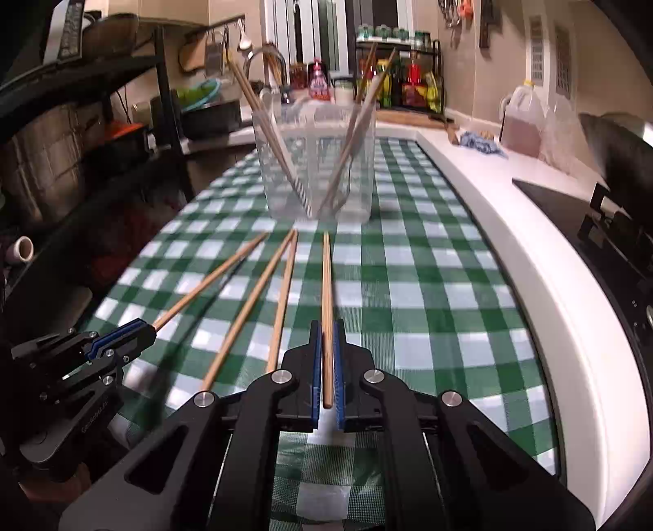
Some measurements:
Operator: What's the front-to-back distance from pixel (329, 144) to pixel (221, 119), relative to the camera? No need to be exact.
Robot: About 15 inches further away.
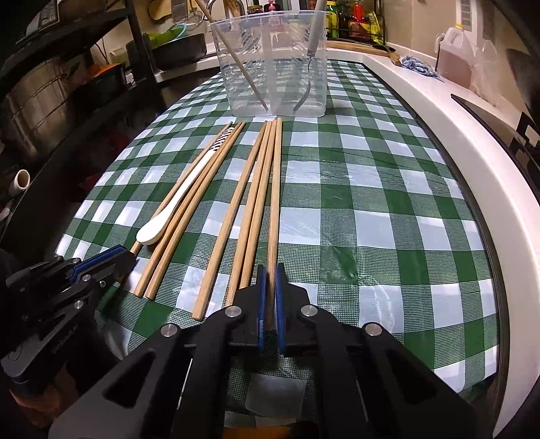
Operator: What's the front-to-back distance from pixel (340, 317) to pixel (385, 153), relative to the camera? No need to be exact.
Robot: About 3 inches further away.
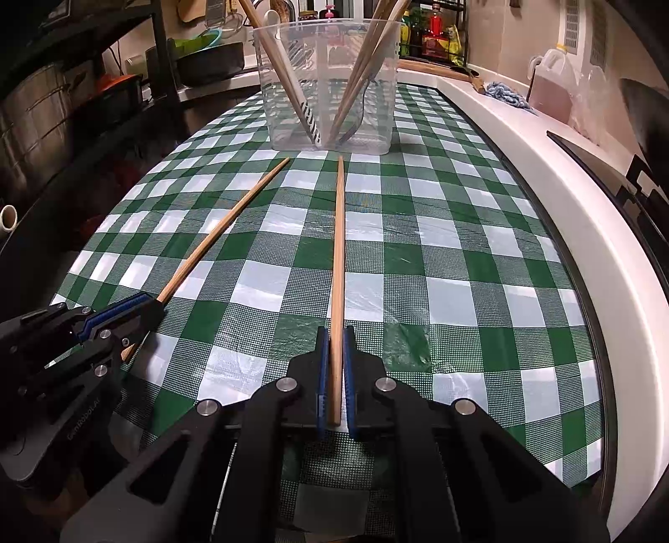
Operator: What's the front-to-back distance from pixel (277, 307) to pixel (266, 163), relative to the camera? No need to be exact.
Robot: About 4 inches further away.
